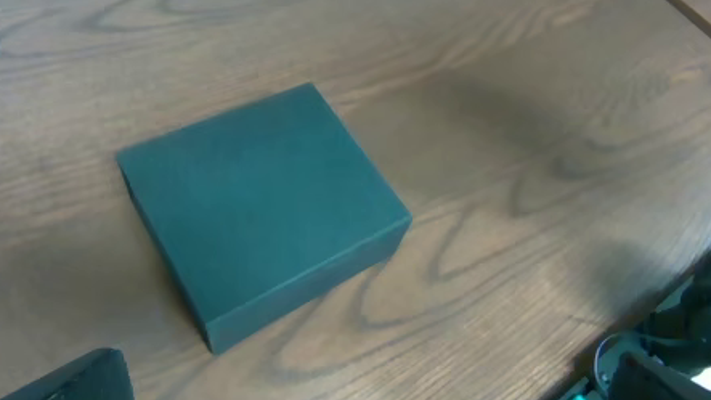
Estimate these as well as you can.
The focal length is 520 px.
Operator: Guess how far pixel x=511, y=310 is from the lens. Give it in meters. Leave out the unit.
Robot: 0.544
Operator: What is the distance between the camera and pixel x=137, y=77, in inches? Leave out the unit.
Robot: 23.7
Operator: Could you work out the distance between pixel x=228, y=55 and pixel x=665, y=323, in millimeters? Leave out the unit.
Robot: 569
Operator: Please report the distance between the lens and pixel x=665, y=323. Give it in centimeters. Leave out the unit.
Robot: 50.6
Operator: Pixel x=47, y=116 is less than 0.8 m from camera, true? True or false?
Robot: True.
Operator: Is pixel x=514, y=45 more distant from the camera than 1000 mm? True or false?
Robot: False.
